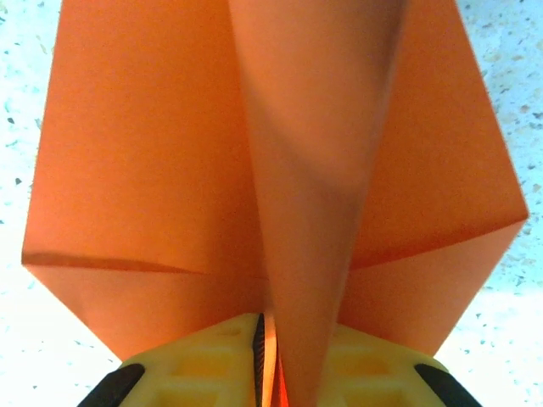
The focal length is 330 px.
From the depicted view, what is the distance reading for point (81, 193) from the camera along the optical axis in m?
0.080

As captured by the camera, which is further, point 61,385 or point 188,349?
point 61,385

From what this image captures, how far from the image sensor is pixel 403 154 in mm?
78

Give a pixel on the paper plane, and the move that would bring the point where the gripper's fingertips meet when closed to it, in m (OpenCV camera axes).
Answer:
[153,153], offset (-0.030, -0.047, -0.014)

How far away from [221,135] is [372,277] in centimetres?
5.0

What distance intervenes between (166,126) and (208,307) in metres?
0.047

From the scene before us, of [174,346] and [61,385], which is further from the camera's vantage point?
[61,385]

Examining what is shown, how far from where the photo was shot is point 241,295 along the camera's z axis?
8.4cm

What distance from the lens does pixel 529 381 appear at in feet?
0.329

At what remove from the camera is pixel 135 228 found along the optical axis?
0.080m

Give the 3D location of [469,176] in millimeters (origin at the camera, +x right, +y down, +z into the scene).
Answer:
(47, -7, 79)

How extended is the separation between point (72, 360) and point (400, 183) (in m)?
0.111

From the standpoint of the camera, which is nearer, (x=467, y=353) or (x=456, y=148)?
(x=456, y=148)

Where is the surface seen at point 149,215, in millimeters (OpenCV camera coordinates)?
(-30, 2, 80)

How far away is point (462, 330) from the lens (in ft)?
0.314

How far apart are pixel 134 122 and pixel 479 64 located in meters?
0.081

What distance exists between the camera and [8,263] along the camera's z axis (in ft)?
0.310

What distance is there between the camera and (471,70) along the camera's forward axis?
0.246 ft
